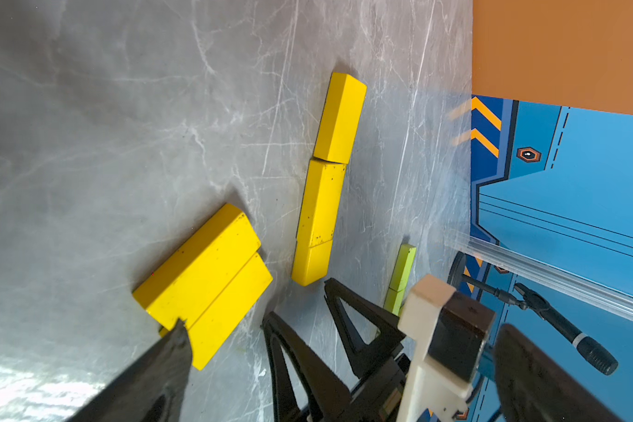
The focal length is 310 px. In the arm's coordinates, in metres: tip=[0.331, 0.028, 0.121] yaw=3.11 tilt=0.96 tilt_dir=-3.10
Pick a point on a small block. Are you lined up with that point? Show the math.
Small block: pixel (313, 256)
Going straight down, the gripper lands at: (165, 224)
Gap right in the picture ≈ 0.088 m
Gap up in the picture ≈ -0.069 m
Picture right, in the arm's axes = (cos(yaw), sin(yaw)) = (cos(3.11), sin(3.11)) = (-1.000, 0.032)
Picture up, in the arm's axes = (-sin(yaw), cos(yaw)) = (-0.032, -1.000)
Move = gap right × picture right + gap up × picture up = 0.088 × (-1.000, 0.032) + (-0.069) × (-0.032, -1.000) = (-0.086, 0.072) m
New position = tip + move = (0.331, 0.028) + (-0.086, 0.072) = (0.245, 0.100) m
Length of the move = √((-0.086)² + 0.072²) = 0.112 m
Lined up (within 0.02 m)? 0.112 ≥ 0.02, so no
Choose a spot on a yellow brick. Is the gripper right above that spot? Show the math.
Yellow brick: pixel (344, 102)
Going straight down, the gripper lands at: (165, 224)
Gap right in the picture ≈ 0.128 m
Gap up in the picture ≈ 0.034 m
Picture right, in the arm's axes = (cos(yaw), sin(yaw)) = (cos(3.11), sin(3.11)) = (-1.000, 0.032)
Picture up, in the arm's axes = (-sin(yaw), cos(yaw)) = (-0.032, -1.000)
Move = gap right × picture right + gap up × picture up = 0.128 × (-1.000, 0.032) + 0.034 × (-0.032, -1.000) = (-0.129, -0.030) m
New position = tip + move = (0.331, 0.028) + (-0.129, -0.030) = (0.202, -0.002) m
Length of the move = √((-0.129)² + (-0.030)²) = 0.132 m
Lined up (within 0.02 m)? 0.132 ≥ 0.02, so no
